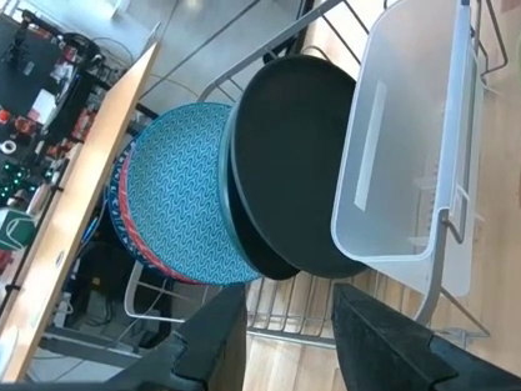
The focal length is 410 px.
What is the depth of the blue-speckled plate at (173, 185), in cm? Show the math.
Actual span ≈ 19.3 cm
Opposite edges: (170, 111), (200, 281)
Span in pixels = √((200 − 170)² + (281 − 111)²) = 173 px
Depth = focal length × actual span / span in pixels = 410 × 19.3 / 173 = 45.7 cm
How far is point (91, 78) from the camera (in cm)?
273.0
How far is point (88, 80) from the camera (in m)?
2.724
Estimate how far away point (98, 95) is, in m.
2.804
